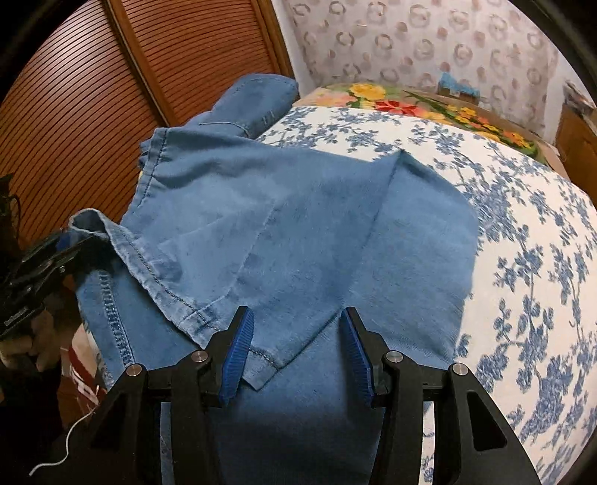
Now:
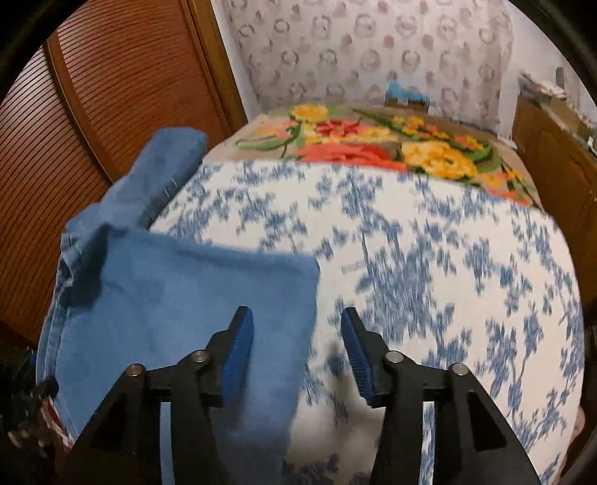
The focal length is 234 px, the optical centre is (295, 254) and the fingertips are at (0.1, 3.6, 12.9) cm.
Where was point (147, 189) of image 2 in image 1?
[243, 116]
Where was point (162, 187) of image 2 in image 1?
[260, 115]
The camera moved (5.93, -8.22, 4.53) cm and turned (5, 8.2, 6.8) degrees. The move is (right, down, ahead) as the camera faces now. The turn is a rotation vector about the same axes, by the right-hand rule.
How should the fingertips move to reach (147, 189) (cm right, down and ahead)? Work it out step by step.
In image 1: (243, 116)
Lens distortion: too large to triangulate
Estimated depth ≈ 25.5 cm
Right of the camera ≈ -19.5 cm
Down from the camera ≈ -8.6 cm
Offset = (right, down, depth) - fingertips = (-19.5, -8.6, 25.5) - (0.1, 3.6, 12.9) = (-19.6, -12.2, 12.6) cm
Is that point where the fingertips would close? no
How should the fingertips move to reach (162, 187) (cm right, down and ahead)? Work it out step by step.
In image 1: (260, 115)
Lens distortion: too large to triangulate
Estimated depth ≈ 26.7 cm
Right of the camera ≈ -17.8 cm
Down from the camera ≈ -9.0 cm
Offset = (right, down, depth) - fingertips = (-17.8, -9.0, 26.7) - (0.1, 3.6, 12.9) = (-17.9, -12.6, 13.8) cm
Is that point where the fingertips would close? no
